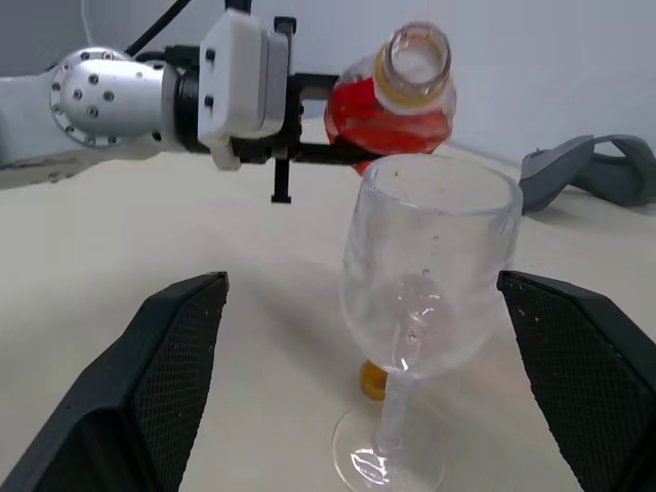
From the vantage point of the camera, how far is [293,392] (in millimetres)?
272

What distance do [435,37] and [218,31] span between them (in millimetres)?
98

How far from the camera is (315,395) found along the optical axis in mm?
270

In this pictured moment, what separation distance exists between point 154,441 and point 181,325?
0.019 m

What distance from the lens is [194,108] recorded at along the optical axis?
0.733 ft

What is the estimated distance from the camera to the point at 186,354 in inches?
2.91

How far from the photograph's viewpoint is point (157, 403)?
6.3cm

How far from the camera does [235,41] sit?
18.1 centimetres

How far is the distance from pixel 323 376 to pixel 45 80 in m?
0.246

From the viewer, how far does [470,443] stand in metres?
0.245

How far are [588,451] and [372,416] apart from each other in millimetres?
202

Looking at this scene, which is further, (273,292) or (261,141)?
(273,292)

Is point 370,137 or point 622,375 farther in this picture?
point 370,137

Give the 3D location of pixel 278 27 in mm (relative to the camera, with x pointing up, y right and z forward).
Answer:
(115, -23, 210)

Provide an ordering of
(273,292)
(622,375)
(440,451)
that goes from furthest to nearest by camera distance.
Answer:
(273,292) > (440,451) > (622,375)

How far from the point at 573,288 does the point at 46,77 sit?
10.54 inches

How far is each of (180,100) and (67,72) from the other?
6.3 cm

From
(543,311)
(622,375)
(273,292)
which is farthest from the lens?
(273,292)

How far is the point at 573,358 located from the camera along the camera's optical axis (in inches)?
2.90

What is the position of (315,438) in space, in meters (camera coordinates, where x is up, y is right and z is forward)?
(-0.117, -0.005, 0.246)

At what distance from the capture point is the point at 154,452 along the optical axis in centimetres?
6.3

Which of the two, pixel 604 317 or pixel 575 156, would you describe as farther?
pixel 575 156

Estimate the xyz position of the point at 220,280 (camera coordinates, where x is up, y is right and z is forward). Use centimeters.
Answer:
(-0.8, -2.5, 9.8)
